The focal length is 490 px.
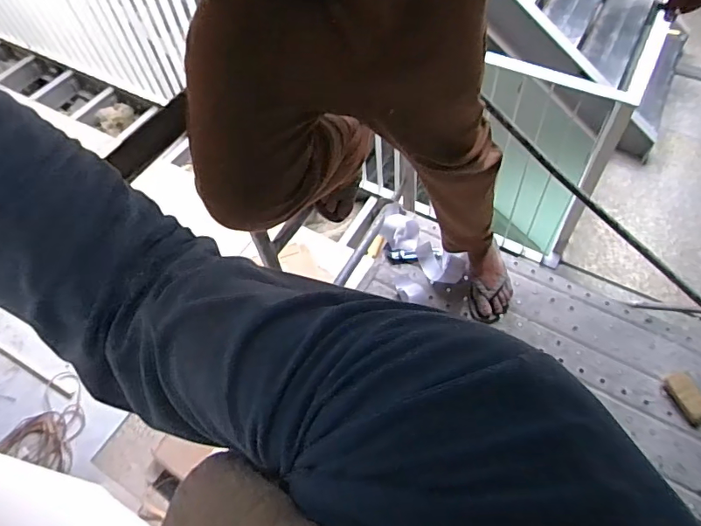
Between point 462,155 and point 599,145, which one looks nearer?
point 462,155

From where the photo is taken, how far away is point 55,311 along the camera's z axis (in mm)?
290

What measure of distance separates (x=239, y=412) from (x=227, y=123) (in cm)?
41.4

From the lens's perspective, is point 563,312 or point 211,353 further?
point 563,312

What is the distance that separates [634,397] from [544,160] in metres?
0.572

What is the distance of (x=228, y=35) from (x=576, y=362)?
0.981 metres

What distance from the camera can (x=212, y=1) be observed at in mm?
561

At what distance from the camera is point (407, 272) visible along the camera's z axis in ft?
4.221

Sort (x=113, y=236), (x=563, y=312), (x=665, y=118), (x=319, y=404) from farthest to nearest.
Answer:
(x=665, y=118)
(x=563, y=312)
(x=113, y=236)
(x=319, y=404)

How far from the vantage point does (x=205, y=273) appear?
11.21 inches

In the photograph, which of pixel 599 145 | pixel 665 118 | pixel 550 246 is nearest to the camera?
pixel 599 145

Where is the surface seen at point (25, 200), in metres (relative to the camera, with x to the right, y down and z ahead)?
(-0.169, -0.033, 0.264)

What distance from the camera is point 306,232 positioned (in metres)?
2.317

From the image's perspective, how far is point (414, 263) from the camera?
4.257ft

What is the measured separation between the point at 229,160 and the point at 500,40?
2185 millimetres

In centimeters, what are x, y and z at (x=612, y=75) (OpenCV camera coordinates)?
(124.5, -89.1, 222.1)

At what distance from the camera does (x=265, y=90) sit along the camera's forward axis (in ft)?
1.882

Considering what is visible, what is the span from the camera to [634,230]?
2.251 meters

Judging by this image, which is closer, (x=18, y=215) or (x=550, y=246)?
(x=18, y=215)

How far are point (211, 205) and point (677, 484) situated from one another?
1.094m

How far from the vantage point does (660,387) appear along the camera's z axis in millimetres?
1115

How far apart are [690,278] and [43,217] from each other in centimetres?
262.9

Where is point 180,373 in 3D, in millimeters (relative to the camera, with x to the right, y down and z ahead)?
(-89, 58, 269)
